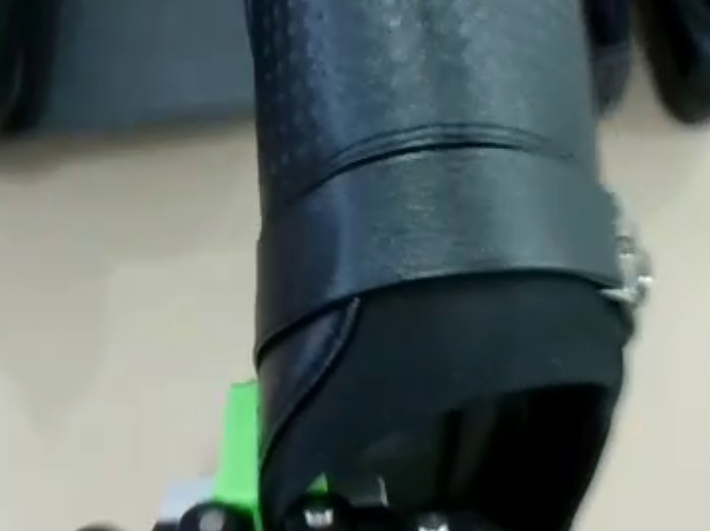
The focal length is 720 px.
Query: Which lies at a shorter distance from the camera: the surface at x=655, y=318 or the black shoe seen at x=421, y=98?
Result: the black shoe seen at x=421, y=98
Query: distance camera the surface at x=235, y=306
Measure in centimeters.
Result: 42.7 cm
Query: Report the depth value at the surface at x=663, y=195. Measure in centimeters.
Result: 46.3 cm
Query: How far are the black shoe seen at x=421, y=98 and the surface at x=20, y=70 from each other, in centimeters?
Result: 30.8 cm
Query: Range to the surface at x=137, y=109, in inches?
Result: 14.9 in
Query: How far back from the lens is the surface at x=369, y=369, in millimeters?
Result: 108 mm
